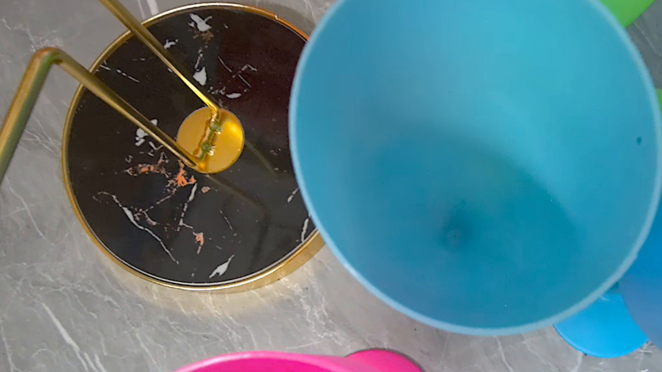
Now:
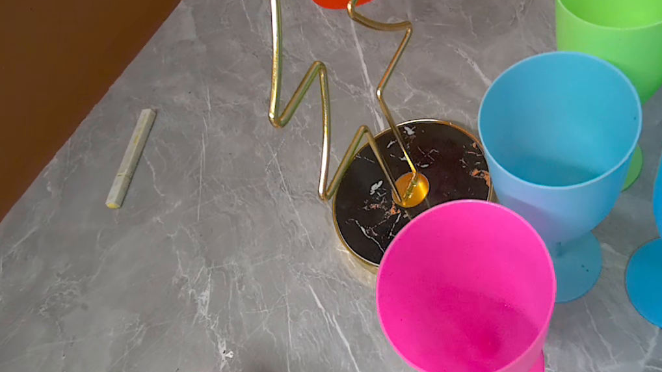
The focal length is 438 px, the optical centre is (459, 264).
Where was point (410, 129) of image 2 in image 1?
[201, 21]
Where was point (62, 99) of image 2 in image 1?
out of view
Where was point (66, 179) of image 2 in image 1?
out of view
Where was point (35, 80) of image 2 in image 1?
out of view
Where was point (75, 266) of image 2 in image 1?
out of view
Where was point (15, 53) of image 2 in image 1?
out of view
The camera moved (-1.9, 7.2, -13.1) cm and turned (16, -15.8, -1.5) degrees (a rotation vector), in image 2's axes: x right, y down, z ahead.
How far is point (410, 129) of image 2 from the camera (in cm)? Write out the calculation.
Same point in image 1: (201, 21)
Lens distortion: small, but non-square pixels can throw off triangulation
Estimated depth ≈ 43.7 cm
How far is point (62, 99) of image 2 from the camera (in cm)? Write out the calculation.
Same point in image 1: out of view, so can't triangulate
Estimated depth ≈ 60.2 cm
